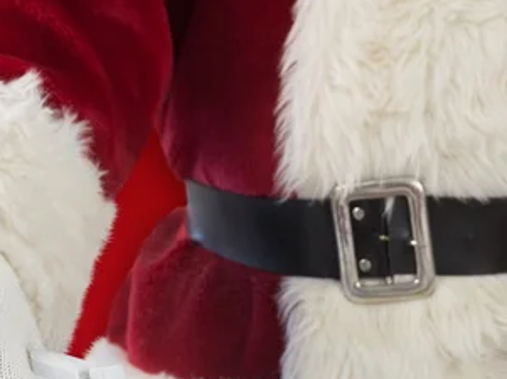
grip width for the silver belt buckle near (361, 265): 5.5 cm
measured depth of the silver belt buckle near (361, 265): 107.8 cm
